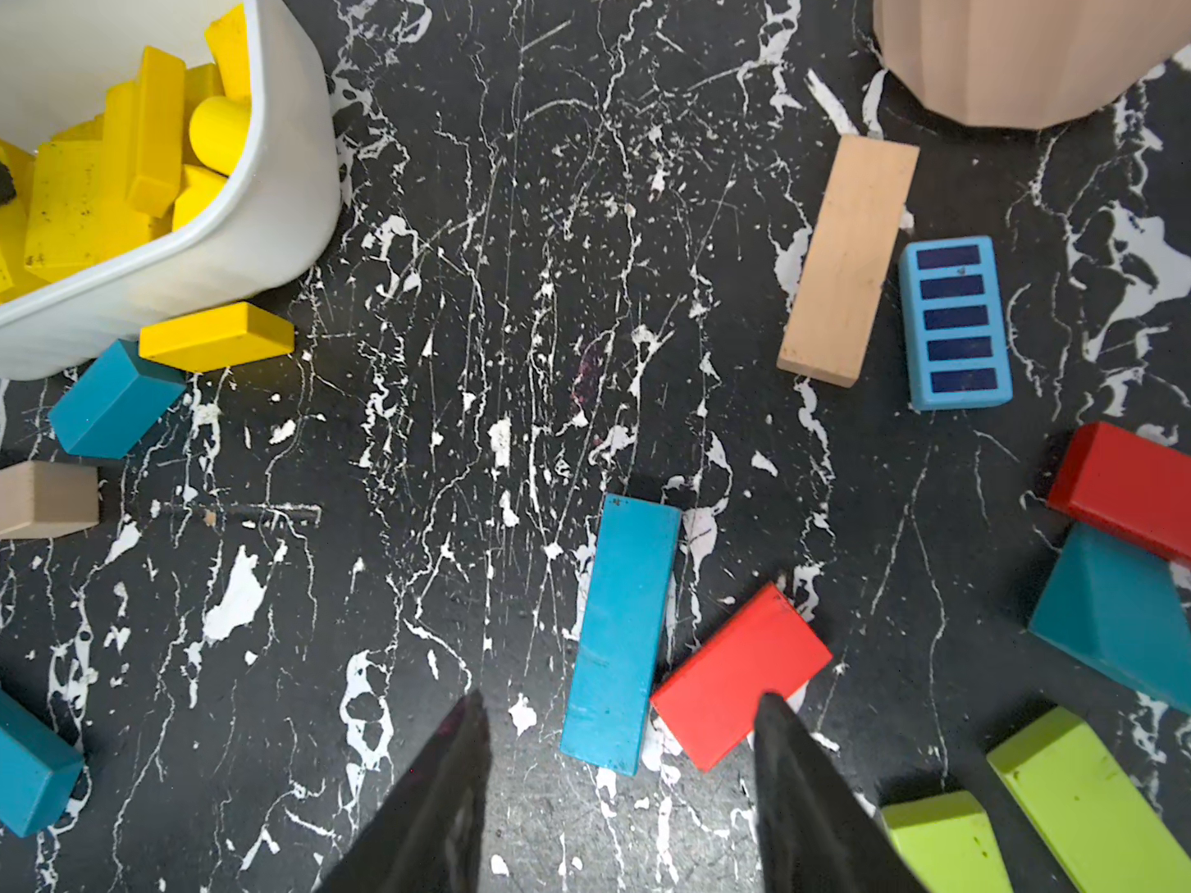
- Looking at the picture, what's the actual width of the blue bar at pixel (x=620, y=632)? Report lengths in inches.
- 1.1 inches.
- How far is it from the red bar at pixel (x=1184, y=507) over to the red block at pixel (x=734, y=674)? Report lengths in inches.
- 6.0 inches.
- Measure the straight-line distance from the teal wedge at pixel (x=1119, y=625) to the blue bar at pixel (x=620, y=632). Report lengths in inches.
- 6.0 inches.
- From where this photo was taken, how far away is the red bar at pixel (x=1184, y=507)? Report lengths in inches.
- 6.9 inches.
